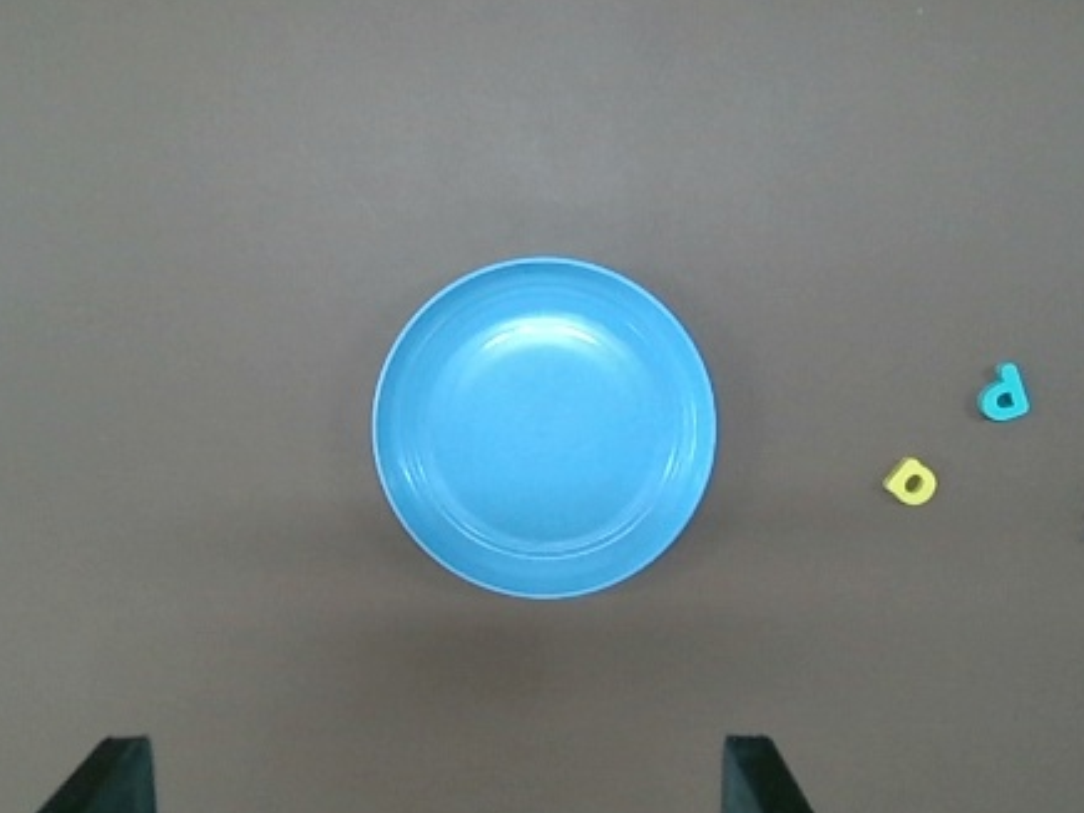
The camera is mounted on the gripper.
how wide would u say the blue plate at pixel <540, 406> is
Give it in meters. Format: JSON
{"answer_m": 0.196}

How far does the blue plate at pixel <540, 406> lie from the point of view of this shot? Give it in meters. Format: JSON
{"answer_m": 0.572}

